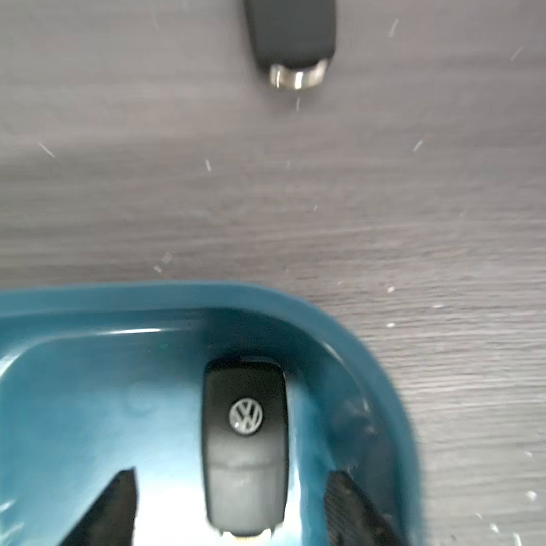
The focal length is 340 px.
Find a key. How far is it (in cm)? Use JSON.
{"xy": [245, 432], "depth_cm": 12.2}
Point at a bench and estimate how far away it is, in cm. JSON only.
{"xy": [507, 197], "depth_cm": 14.8}
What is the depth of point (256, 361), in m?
0.132
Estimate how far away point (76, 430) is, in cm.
14.2
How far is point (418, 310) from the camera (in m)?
0.149
